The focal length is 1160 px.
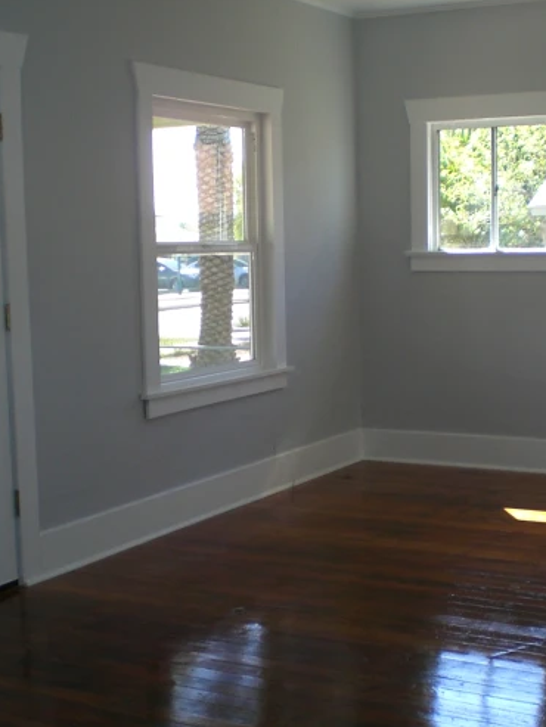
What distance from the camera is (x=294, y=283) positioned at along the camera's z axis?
21.6ft

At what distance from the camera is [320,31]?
6761 millimetres

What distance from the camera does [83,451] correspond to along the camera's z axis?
16.6ft

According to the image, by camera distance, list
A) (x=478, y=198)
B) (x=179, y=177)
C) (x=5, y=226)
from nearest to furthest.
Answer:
1. (x=5, y=226)
2. (x=179, y=177)
3. (x=478, y=198)

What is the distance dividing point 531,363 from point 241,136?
2.18m

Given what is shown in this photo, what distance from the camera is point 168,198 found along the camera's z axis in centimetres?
571

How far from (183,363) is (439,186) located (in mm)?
2179

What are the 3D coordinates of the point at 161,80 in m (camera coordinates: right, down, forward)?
(-0.52, -1.32, 5.42)

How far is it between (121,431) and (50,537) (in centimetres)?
62

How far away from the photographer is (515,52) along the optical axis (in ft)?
21.9

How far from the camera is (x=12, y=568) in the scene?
4742 millimetres

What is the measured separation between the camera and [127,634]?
416 centimetres

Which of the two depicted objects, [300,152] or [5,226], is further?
[300,152]

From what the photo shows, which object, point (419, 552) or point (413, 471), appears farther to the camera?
point (413, 471)

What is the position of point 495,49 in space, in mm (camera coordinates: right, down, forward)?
(1298, -1836, 6740)

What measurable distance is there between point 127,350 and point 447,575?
176cm

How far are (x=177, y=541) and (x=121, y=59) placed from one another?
222 centimetres

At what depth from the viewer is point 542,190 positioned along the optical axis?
6.74 metres

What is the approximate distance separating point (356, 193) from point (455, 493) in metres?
2.06

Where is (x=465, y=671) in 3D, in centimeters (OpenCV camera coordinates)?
(62, 100, 371)

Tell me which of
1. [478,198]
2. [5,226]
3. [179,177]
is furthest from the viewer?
[478,198]

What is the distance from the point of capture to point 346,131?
7.10m
